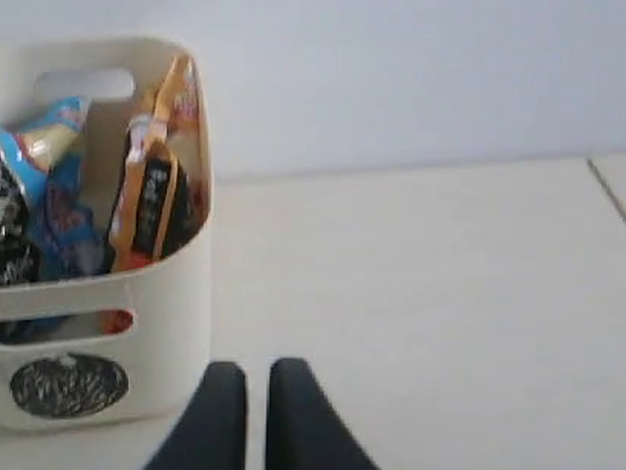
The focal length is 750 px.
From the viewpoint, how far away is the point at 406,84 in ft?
2.032

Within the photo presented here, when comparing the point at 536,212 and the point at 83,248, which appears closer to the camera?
the point at 83,248

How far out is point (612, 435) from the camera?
1.608 feet

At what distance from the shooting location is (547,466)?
0.474 metres

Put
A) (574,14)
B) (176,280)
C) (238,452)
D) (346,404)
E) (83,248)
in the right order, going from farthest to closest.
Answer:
(574,14)
(83,248)
(346,404)
(176,280)
(238,452)

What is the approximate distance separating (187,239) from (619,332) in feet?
1.023

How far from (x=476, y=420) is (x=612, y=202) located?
0.859ft

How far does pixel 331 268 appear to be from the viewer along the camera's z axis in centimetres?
59.1

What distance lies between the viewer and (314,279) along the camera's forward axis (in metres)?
0.583

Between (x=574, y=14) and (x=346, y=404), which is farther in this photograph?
(x=574, y=14)

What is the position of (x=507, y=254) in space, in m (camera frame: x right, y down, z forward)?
(0.152, 0.015, 0.606)

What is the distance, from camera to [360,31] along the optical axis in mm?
580

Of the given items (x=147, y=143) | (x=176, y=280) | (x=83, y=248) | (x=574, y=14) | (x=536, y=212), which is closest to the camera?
(x=176, y=280)

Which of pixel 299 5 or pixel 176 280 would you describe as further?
pixel 299 5

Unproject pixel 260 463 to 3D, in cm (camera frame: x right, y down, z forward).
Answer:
(-0.7, 3.2, 10.7)

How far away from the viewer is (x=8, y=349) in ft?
1.345

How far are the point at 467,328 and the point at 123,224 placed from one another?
0.839ft

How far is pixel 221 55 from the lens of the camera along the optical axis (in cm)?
57.9

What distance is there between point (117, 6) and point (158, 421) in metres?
0.295

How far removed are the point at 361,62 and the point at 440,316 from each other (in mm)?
207

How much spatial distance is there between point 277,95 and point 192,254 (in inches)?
9.52

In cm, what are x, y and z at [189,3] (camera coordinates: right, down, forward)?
(-9.1, -17.0, 54.6)

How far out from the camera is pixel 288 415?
0.318 feet
